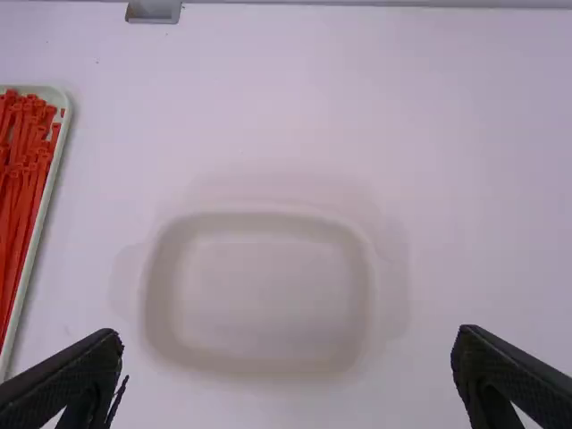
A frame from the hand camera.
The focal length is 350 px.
| dish in frame | Yes. |
| range to the spot at pixel [51, 195] | 34.6cm. |
| sensor-to-spot at pixel [228, 400] distance | 29.1cm. |
